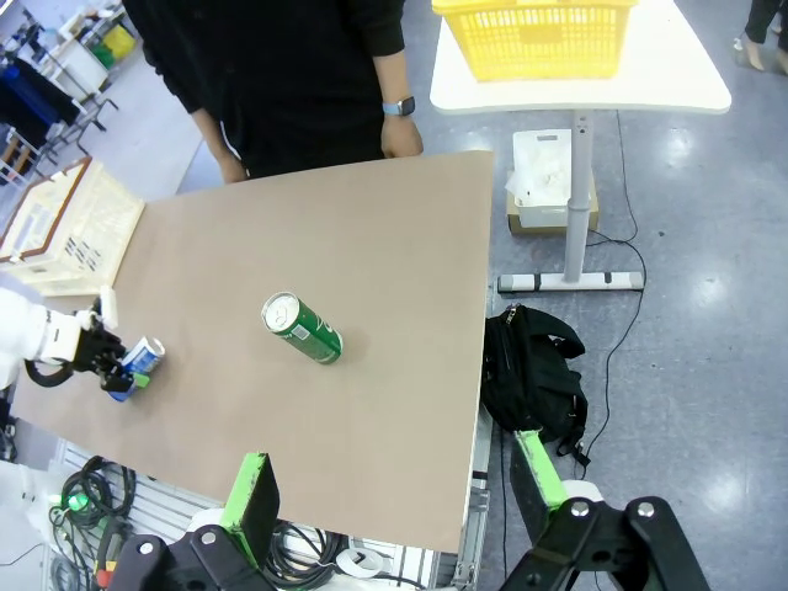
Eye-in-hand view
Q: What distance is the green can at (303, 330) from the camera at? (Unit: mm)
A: approximately 527 mm
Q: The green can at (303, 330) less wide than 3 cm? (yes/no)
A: no
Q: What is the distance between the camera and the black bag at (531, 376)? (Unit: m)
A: approximately 1.044 m
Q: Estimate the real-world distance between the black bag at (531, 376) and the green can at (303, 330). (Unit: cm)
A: approximately 69.4 cm
